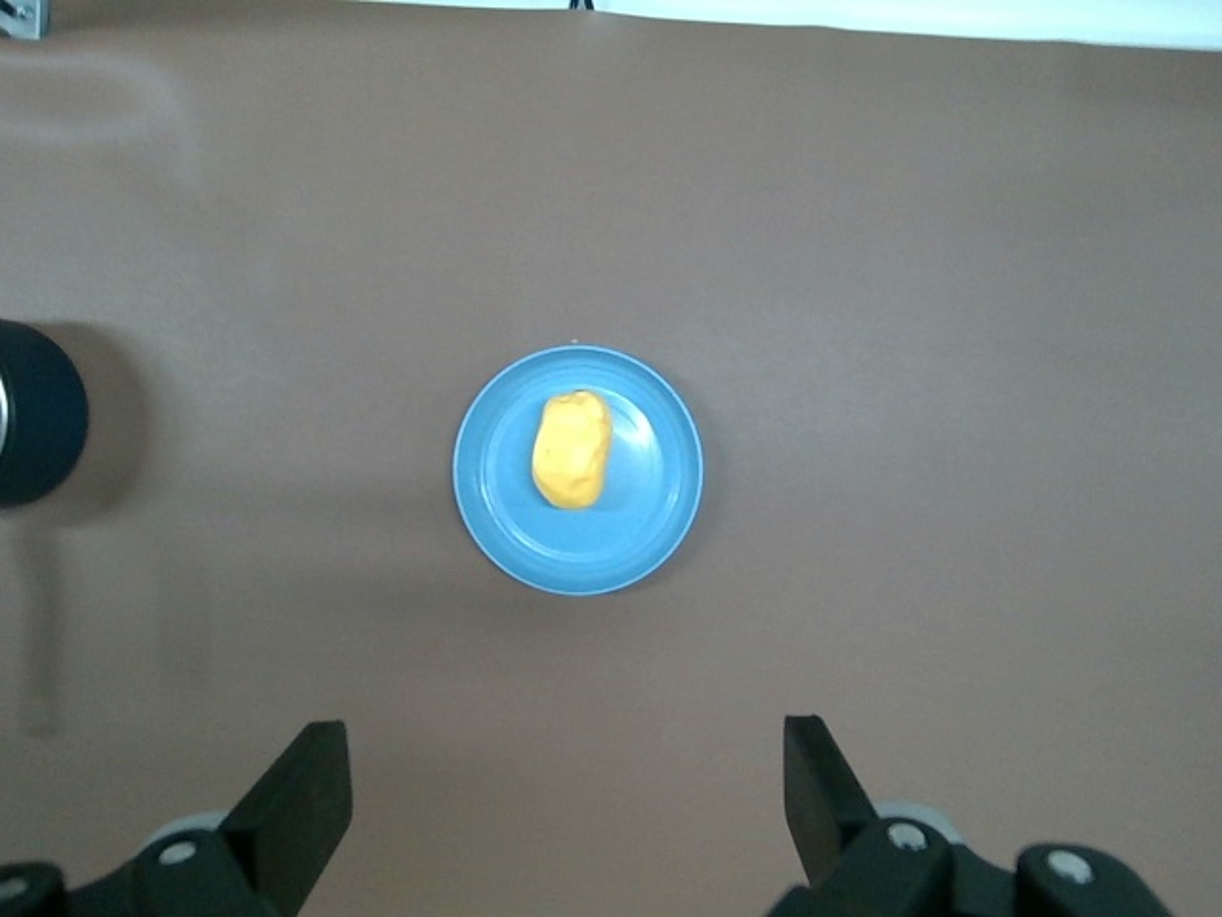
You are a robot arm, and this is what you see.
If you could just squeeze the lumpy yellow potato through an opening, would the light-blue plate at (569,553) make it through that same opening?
no
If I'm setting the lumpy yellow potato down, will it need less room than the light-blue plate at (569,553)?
yes
